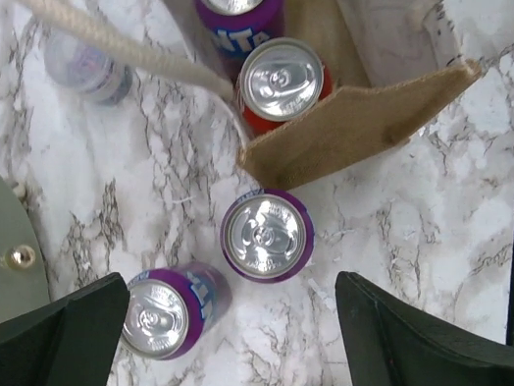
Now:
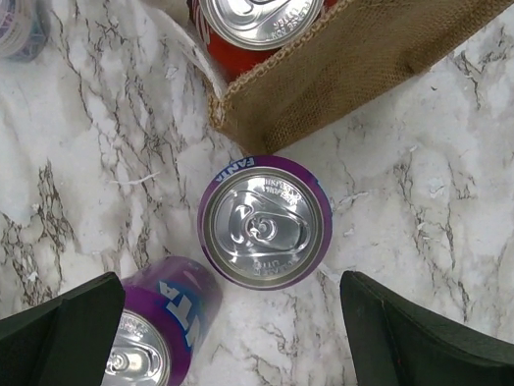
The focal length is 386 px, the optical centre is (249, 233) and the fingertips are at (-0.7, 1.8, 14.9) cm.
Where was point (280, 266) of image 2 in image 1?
[274, 264]
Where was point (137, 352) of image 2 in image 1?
[167, 314]
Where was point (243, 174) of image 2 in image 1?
[255, 199]
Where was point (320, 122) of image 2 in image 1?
[322, 172]
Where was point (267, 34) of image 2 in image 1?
[281, 111]
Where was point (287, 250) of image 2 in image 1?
[280, 254]
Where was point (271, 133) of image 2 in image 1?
[283, 176]
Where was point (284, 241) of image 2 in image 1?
[279, 247]
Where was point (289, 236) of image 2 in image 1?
[282, 244]
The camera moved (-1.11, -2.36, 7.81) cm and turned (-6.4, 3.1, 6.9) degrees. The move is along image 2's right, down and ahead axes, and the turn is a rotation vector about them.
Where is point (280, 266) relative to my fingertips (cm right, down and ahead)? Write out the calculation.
Same point in image 1: (274, 264)
Lens distortion: small
Without the rotation = (274, 264) rotated by (6.4, -3.1, -6.9) degrees = (254, 219)
Disparity in y = 219 - 266 = -47 px
Pixels from centre = 219 - 233 = -14 px
Depth = (focal length * move down - pixels from centre * move ahead) / disparity = (386 * (-2.36) - (-14) * 7.81) / (-47) = (-910.96 - (-109.34)) / (-47) = -801.62 / (-47) = 17.1 cm
Right of the camera = (x - centre x) * depth / focal length = (280 - 249) * 17.1 / 386 = 1.4 cm
Down from the camera = (y - centre y) * depth / focal length = (266 - 233) * 17.1 / 386 = 1.5 cm
From the fingertips = (right, down, depth) - fingertips = (1.4, 1.5, 17.1) - (-0.7, 1.8, 14.9) = (2.1, -0.3, 2.2) cm
Between the fingers? no
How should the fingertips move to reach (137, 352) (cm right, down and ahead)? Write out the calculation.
Same point in image 1: (167, 314)
Lens distortion: small
Without the rotation = (167, 314) rotated by (6.4, -3.1, -6.9) degrees = (154, 281)
Disparity in y = 281 - 352 = -71 px
Pixels from centre = 281 - 233 = 48 px
Depth = (focal length * move down - pixels from centre * move ahead) / disparity = (386 * (-2.36) - 48 * 7.81) / (-71) = (-910.96 - 374.88) / (-71) = -1285.84 / (-71) = 18.1 cm
Right of the camera = (x - centre x) * depth / focal length = (137 - 249) * 18.1 / 386 = -5.3 cm
Down from the camera = (y - centre y) * depth / focal length = (352 - 233) * 18.1 / 386 = 5.6 cm
From the fingertips = (right, down, depth) - fingertips = (-5.3, 5.6, 18.1) - (-0.7, 1.8, 14.9) = (-4.6, 3.8, 3.2) cm
Between the fingers? no
